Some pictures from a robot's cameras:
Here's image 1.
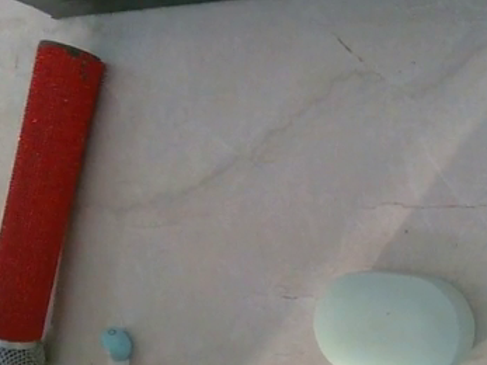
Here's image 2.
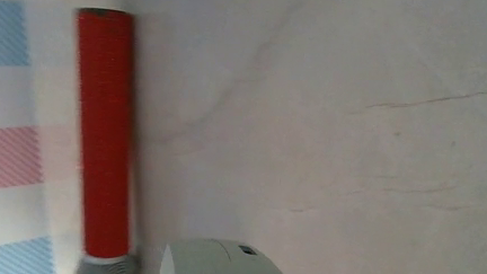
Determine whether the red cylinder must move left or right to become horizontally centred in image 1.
right
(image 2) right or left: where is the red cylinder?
left
